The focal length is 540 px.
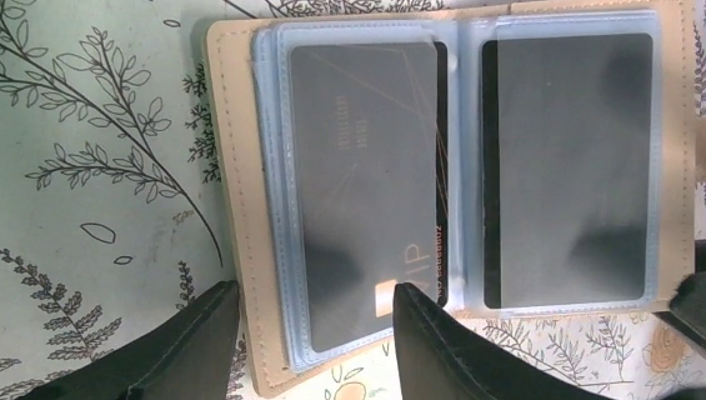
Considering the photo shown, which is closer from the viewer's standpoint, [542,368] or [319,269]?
[319,269]

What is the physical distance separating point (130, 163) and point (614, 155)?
5.28 inches

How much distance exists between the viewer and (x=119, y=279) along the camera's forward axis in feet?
0.43

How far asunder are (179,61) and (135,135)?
21mm

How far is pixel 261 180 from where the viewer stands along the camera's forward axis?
0.455 feet

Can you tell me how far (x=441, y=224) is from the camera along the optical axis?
0.548 ft

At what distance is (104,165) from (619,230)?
0.14 meters

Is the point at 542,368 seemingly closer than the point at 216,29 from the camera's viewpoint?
No

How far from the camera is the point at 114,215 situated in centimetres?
12.8

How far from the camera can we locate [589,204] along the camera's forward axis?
16.3 centimetres

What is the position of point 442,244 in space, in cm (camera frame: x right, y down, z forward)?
(2.8, 1.4, 16.8)

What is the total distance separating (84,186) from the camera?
0.12m

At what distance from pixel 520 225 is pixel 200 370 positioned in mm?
104

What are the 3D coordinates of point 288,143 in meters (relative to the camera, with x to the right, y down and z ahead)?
(-0.017, -0.015, 0.138)

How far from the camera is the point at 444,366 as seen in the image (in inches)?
3.45

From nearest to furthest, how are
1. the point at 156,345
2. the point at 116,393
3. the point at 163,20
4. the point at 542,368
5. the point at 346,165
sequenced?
the point at 116,393, the point at 156,345, the point at 163,20, the point at 346,165, the point at 542,368

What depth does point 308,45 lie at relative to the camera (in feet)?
0.45

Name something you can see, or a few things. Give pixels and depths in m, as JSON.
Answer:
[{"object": "card holder", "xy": [461, 170], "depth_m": 0.168}]
